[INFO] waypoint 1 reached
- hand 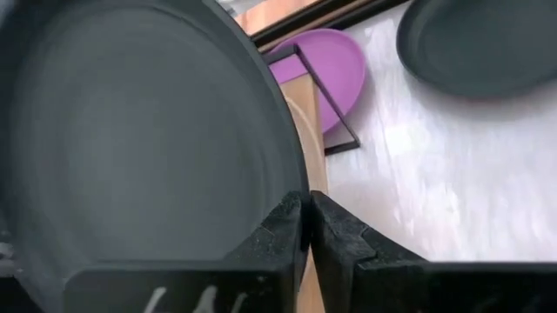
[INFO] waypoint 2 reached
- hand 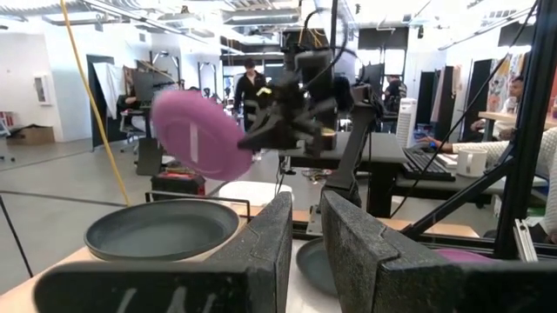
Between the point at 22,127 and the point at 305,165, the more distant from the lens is the point at 22,127.
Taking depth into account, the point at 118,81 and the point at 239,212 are 546 centimetres apart.
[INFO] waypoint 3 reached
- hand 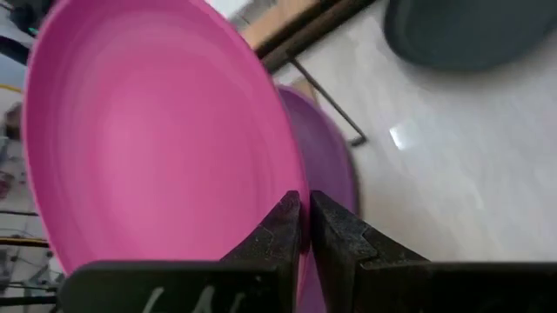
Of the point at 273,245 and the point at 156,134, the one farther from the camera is the point at 156,134.
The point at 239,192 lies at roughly 15 centimetres from the camera.
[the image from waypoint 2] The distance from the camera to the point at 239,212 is 83 centimetres.
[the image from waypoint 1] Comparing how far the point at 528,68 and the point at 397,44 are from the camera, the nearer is the point at 528,68.
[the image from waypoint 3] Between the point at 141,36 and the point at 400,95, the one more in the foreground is the point at 141,36.
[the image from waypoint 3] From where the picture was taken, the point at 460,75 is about 29 centimetres away.
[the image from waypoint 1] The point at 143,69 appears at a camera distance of 12 centimetres.
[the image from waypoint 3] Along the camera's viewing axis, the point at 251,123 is 14 centimetres out.
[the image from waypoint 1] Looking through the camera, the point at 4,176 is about 15 centimetres away.
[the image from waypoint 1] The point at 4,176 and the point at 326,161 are 28 centimetres apart.
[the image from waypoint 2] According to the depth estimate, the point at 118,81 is 518 centimetres from the camera.
